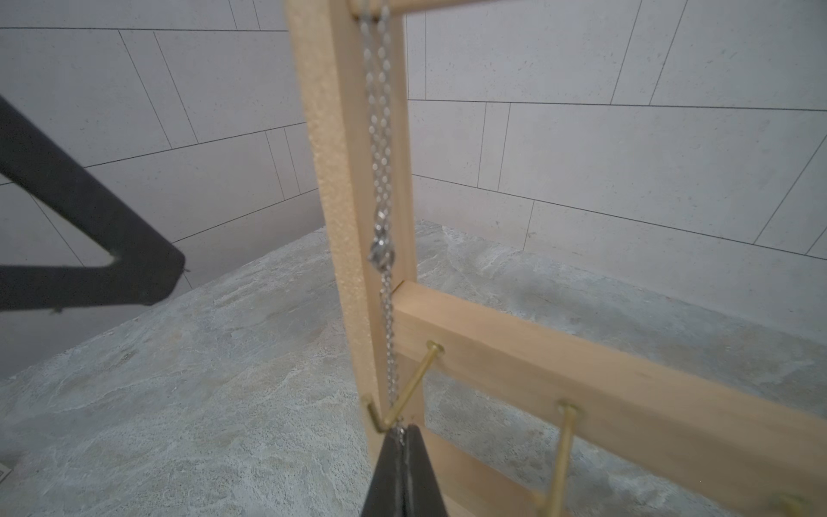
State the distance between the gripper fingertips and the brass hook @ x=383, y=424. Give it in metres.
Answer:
0.015 m
